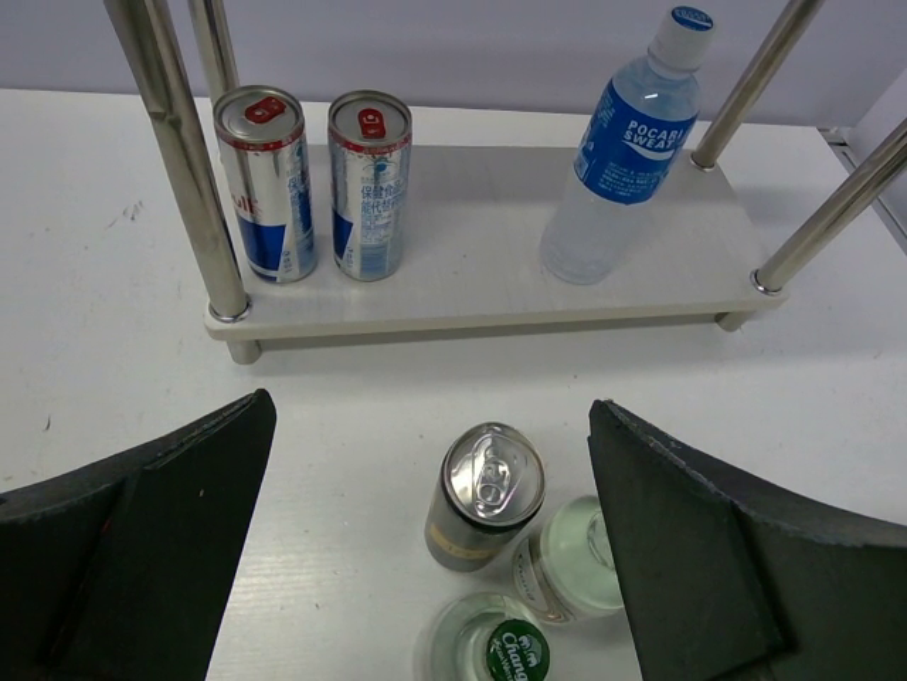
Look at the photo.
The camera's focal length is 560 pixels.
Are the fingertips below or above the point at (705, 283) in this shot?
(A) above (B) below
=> (B) below
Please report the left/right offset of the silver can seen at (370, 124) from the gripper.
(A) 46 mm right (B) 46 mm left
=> (B) 46 mm left
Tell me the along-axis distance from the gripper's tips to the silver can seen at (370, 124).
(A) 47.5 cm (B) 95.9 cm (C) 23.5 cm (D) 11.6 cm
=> (C) 23.5 cm
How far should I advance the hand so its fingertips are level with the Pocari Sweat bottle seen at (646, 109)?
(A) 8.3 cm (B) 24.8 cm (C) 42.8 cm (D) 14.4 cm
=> (B) 24.8 cm
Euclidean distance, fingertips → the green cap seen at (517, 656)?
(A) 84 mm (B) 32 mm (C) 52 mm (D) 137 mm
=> (D) 137 mm
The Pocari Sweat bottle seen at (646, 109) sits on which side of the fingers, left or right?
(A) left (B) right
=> (B) right
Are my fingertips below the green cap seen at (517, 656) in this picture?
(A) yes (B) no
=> (B) no
